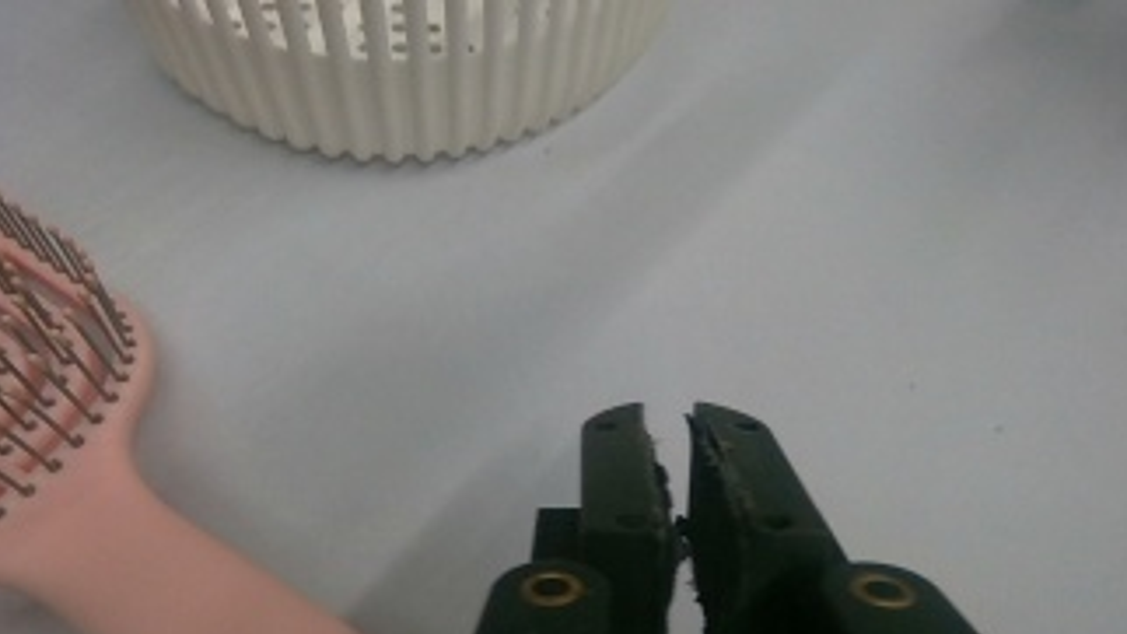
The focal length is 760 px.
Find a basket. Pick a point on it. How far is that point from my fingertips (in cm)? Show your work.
Where the fingertips would meet: pixel (667, 471), depth ≈ 11.4 cm
Basket: pixel (390, 71), depth ≈ 15.5 cm
Ahead = object depth - fingertip depth = 15.5 - 11.4 = 4.1 cm
Right of the fingertips ≈ -5.3 cm
Down from the fingertips ≈ -7.9 cm
Distance = sqrt(ahead^2 + right^2 + down^2) = sqrt(4.1^2 + (-5.3)^2 + (-7.9)^2) = 10.4 cm
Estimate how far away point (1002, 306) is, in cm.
18.9
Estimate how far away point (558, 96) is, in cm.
18.4
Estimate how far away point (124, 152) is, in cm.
17.3
